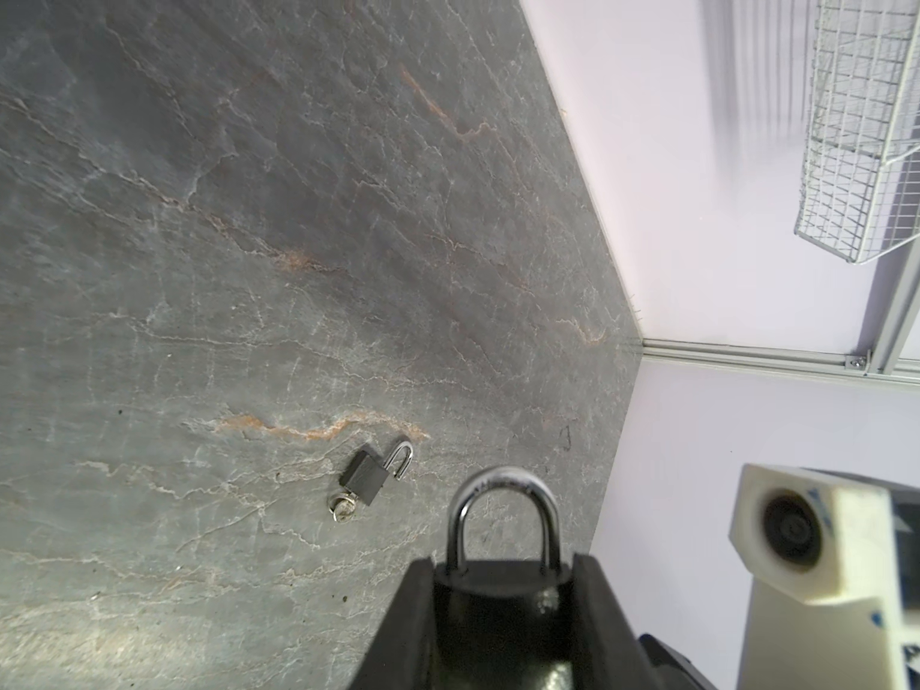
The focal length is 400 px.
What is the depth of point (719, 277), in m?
0.69
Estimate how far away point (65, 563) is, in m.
0.19
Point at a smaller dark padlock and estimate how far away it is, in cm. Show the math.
Location: (369, 483)
Edges: (345, 491), (408, 440)
Size in the image = sqrt((408 - 345)^2 + (491 - 440)^2) = 81 px
Actual size ≈ 6.4 cm
Depth = focal length * actual size / size in the image = 400 * 6.4 / 81 = 31.6 cm
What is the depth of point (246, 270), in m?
0.24
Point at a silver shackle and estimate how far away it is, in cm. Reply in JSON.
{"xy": [505, 478], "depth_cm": 9.1}
